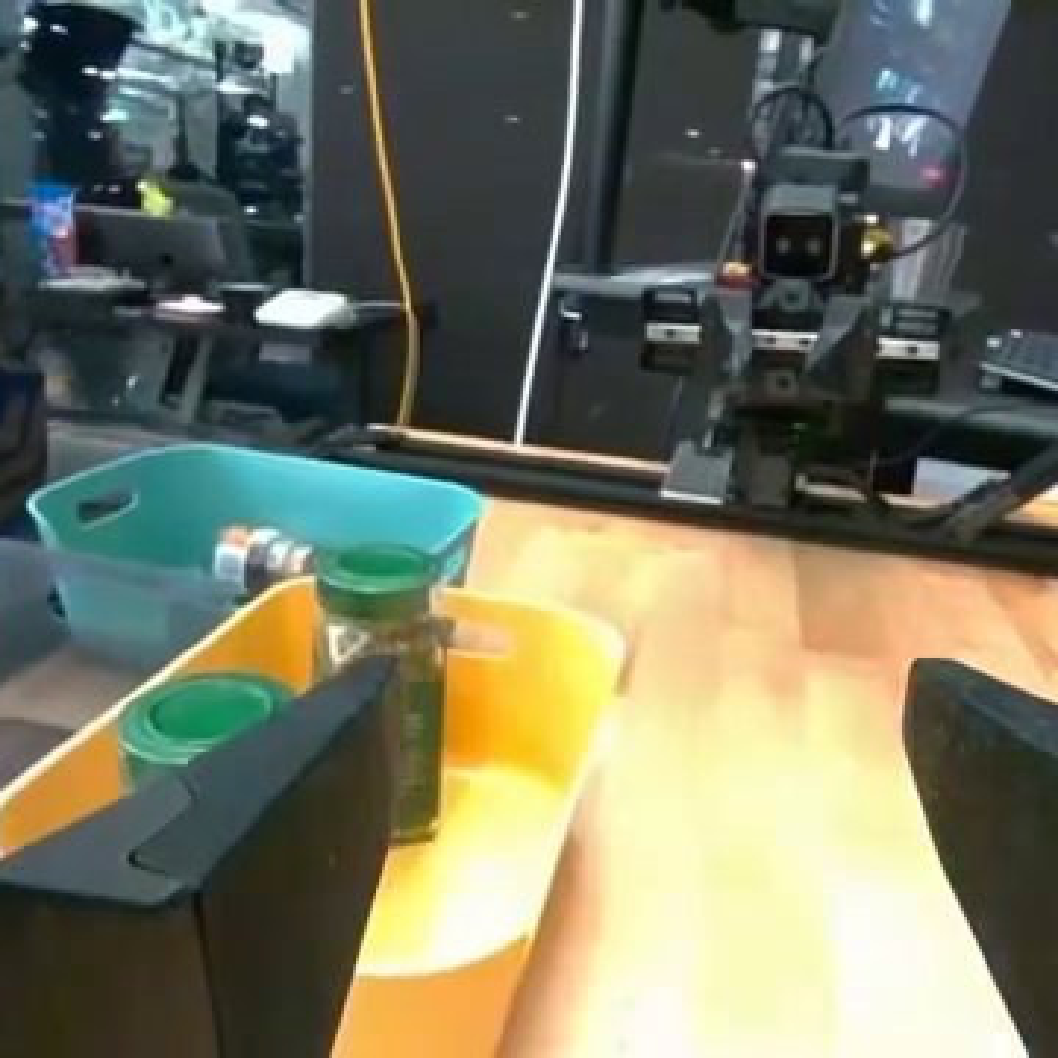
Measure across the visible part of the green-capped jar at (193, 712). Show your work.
True size ≈ 4.2 cm
Edge pixels: (121, 754), (256, 677)
Size in pixels = √((256 - 121)² + (754 - 677)²) = 155 px
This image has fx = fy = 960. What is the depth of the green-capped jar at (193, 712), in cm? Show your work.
Depth = focal length × true size / size in pixels = 960 × 4.2 / 155 = 26.0 cm
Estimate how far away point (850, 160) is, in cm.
58.8
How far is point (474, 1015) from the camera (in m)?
0.235
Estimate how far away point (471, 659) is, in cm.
40.1
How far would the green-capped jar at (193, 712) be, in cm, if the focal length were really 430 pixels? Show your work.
Depth = focal length × true size / size in pixels = 430 × 4.2 / 155 = 11.7 cm
